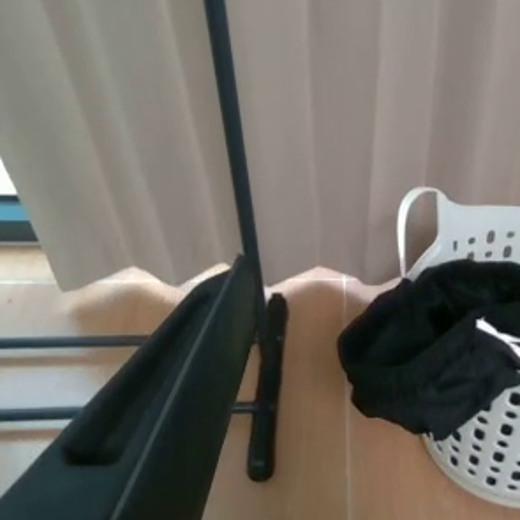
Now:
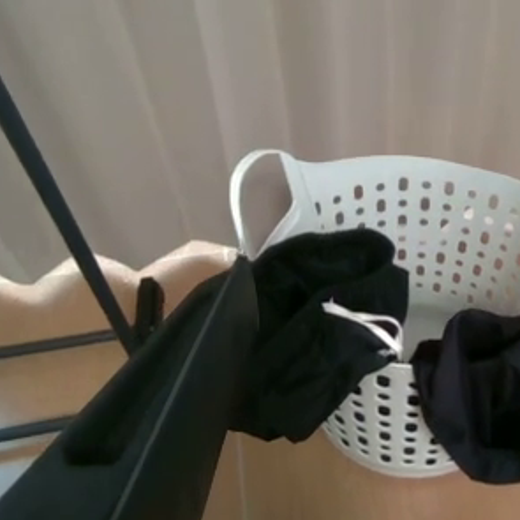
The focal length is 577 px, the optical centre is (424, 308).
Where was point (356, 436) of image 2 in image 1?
[469, 455]
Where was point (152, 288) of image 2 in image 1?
[280, 302]
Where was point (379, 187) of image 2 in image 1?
[509, 235]
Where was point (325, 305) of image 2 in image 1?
[477, 322]
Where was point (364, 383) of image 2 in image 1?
[498, 398]
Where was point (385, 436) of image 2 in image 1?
[498, 457]
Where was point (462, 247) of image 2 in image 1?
out of view
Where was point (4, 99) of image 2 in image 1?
[234, 122]
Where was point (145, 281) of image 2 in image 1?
[275, 295]
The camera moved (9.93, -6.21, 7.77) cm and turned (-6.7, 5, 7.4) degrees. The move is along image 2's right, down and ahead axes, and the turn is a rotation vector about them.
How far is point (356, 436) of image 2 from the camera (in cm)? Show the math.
Match in image 1: (469, 455)
Lens distortion: small
Without the rotation = (469, 455) rotated by (6.7, -5, -7.4) degrees = (432, 381)
Disparity in x = 432 - 356 = 76 px
Pixels from centre = 432 - 424 = 8 px
Depth = (focal length * move right - pixels from centre * move ahead) / disparity = (577 * 9.93 - 8 * 7.77) / 76 = (5729.61 - 62.16) / 76 = 5667.45 / 76 = 74.6 cm
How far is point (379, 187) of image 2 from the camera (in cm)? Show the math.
Match in image 1: (509, 235)
Lens distortion: small
Without the rotation = (509, 235) rotated by (6.7, -5, -7.4) degrees = (445, 159)
Disparity in x = 445 - 379 = 66 px
Pixels from centre = 445 - 424 = 21 px
Depth = (focal length * move right - pixels from centre * move ahead) / disparity = (577 * 9.93 - 21 * 7.77) / 66 = (5729.61 - 163.17) / 66 = 5566.44 / 66 = 84.3 cm
